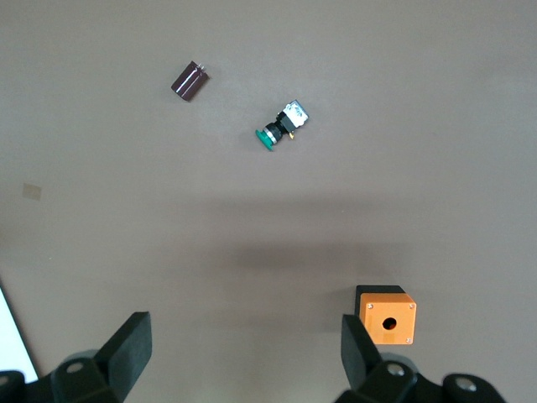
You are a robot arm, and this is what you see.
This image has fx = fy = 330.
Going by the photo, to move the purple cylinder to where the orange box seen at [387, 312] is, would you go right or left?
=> right
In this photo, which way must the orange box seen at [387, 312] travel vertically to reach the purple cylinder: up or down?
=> up
